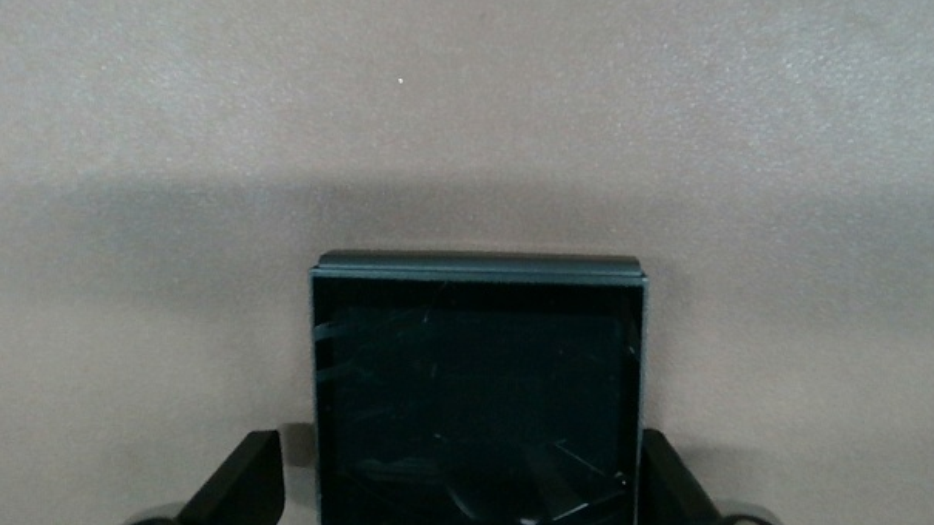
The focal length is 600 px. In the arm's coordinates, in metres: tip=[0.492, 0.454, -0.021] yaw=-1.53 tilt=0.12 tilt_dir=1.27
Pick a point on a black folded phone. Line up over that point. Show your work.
Black folded phone: pixel (476, 389)
Going straight down, the gripper lands at: (458, 439)
Offset right in the image ≈ 0.009 m
Offset up in the image ≈ 0.026 m
Image right, in the arm's axes = (cos(yaw), sin(yaw)) = (cos(-1.53), sin(-1.53)) = (0.041, -0.999)
Image up, in the arm's axes = (-sin(yaw), cos(yaw)) = (0.999, 0.041)
Move = offset right × image right + offset up × image up = 0.009 × (0.041, -0.999) + 0.026 × (0.999, 0.041) = (0.026, -0.008) m
New position = tip + move = (0.492, 0.454) + (0.026, -0.008) = (0.518, 0.446) m
Length of the move = √(0.026² + (-0.008)²) = 0.027 m
Already lined up (within 0.02 m)? 0.027 ≥ 0.02, so no
